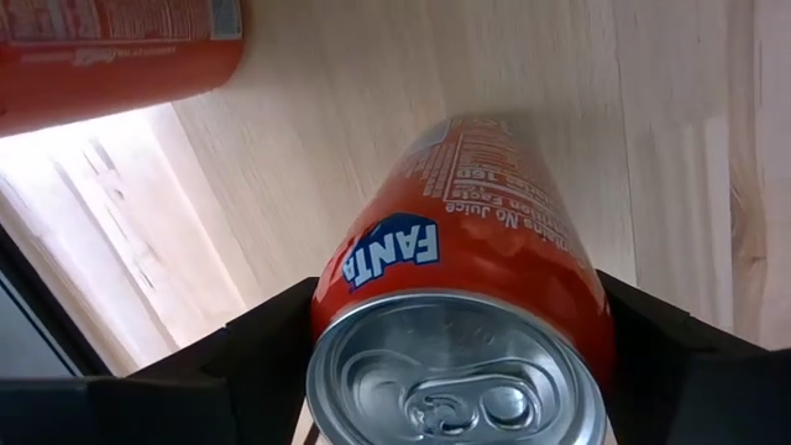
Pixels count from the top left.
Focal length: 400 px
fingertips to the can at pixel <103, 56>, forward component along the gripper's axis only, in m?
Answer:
0.018m
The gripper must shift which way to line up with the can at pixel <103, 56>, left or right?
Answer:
left
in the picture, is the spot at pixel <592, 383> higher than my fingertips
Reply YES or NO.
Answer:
NO
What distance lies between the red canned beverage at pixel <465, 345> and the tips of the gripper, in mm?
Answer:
37mm
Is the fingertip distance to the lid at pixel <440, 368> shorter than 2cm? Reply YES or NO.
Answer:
NO
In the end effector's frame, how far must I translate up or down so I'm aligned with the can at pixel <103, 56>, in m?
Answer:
0.062m up
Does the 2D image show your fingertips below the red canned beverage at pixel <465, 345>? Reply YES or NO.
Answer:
NO
